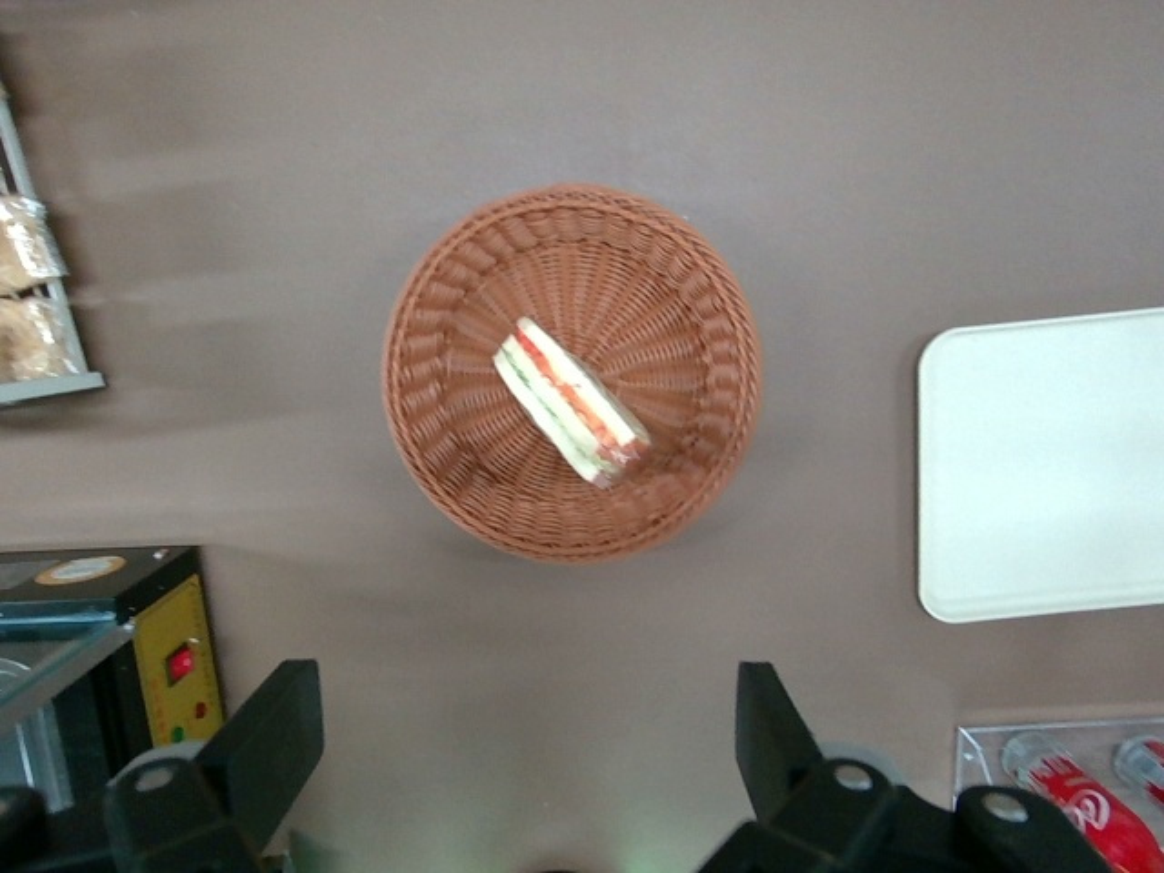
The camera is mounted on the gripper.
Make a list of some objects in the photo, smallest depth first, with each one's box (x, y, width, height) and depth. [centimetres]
- wrapped sandwich: [493, 318, 156, 169], 49.7 cm
- black yellow machine: [0, 546, 224, 265], 51.1 cm
- packaged bread: [0, 296, 80, 86], 56.8 cm
- brown wicker basket: [384, 186, 376, 376], 57.0 cm
- white tray: [918, 309, 246, 313], 60.9 cm
- red soda bottle: [1002, 731, 162, 142], 62.9 cm
- clear plastic bin: [953, 717, 211, 129], 66.1 cm

